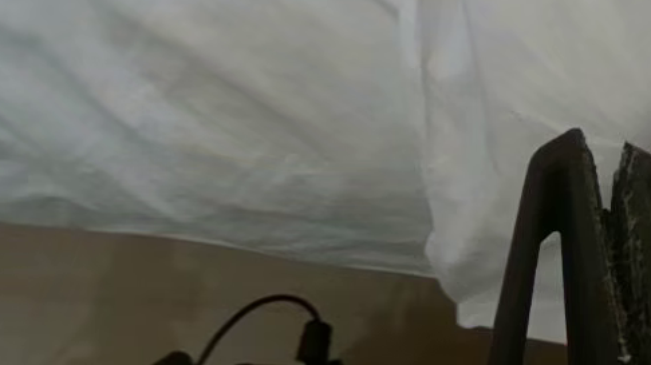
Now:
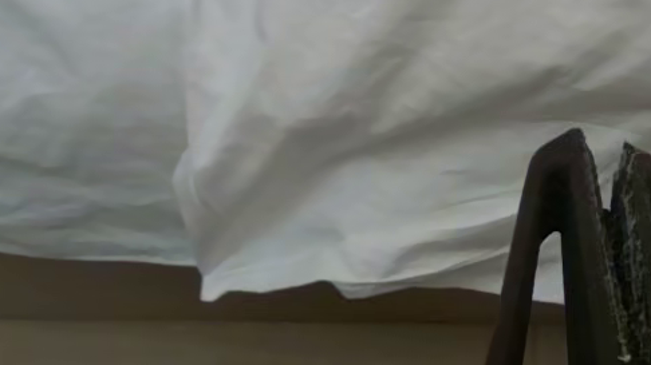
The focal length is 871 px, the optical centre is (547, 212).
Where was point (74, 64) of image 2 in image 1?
[326, 155]
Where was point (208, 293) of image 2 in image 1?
[464, 321]
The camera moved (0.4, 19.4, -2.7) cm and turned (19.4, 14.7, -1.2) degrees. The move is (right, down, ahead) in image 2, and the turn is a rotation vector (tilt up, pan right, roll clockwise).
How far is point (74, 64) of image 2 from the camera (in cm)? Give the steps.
Match in image 1: (326, 155)
Lens distortion: small
With the camera's turn undone = (326, 155) rotated by (-19.4, -14.7, 1.2) degrees = (47, 460)
Parallax in y = 460 - 64 = 396 px
Pixels from centre = 460 - 212 = 248 px
Depth = (focal length × move down - pixels from centre × move ahead) / parallax = (871 × 19.4 - 248 × (-2.7)) / 396 = (16897.4 - (-669.6)) / 396 = 17567 / 396 = 44.4 cm
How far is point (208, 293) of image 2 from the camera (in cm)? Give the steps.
Match in image 1: (464, 321)
Lens distortion: small
With the camera's turn undone = (464, 321) rotated by (-19.4, -14.7, 1.2) degrees = (195, 663)
Parallax in y = 663 - 293 = 370 px
Pixels from centre = 663 - 212 = 451 px
Depth = (focal length × move down - pixels from centre × move ahead) / parallax = (871 × 19.4 - 451 × (-2.7)) / 370 = (16897.4 - (-1217.7)) / 370 = 18115.1 / 370 = 49.0 cm
